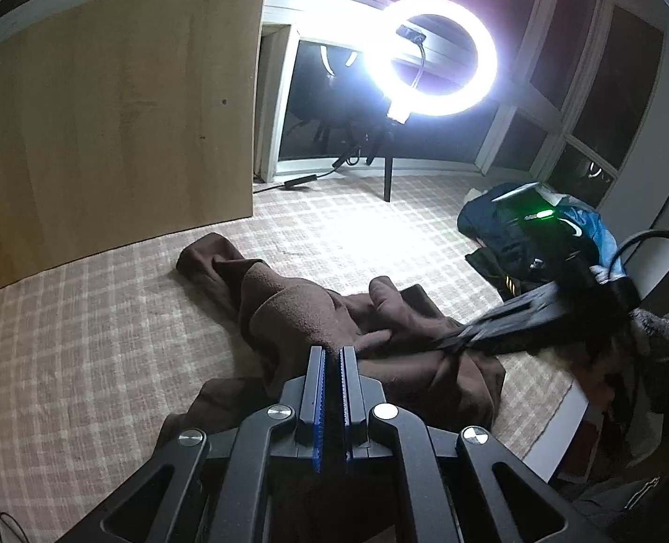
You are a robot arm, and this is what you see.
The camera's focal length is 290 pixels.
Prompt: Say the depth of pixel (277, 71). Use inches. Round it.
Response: 18 inches.

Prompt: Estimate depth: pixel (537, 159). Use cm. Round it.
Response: 126 centimeters.

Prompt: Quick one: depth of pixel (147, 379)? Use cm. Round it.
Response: 26 centimeters.

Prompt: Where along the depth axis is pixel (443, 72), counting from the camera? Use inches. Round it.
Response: 22 inches.

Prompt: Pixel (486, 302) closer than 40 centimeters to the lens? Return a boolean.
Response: False

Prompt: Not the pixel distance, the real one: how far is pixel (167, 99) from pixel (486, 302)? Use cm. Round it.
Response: 64 centimeters.

